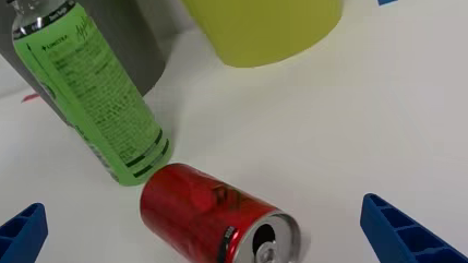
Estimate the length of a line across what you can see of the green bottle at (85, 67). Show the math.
Actual span: about 6.0 cm
Endpoints: (49, 93), (110, 50)
Span in the image = sqrt((110 - 49)^2 + (93 - 50)^2) = 75 px
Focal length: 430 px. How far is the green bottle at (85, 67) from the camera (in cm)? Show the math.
Distance = focal length * actual span / span in the image = 430 * 6.0 / 75 = 34.4 cm
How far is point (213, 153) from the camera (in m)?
0.377
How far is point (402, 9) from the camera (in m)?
0.431
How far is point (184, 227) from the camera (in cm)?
25.3
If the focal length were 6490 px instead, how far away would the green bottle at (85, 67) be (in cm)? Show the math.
Distance = focal length * actual span / span in the image = 6490 * 6.0 / 75 = 519.2 cm
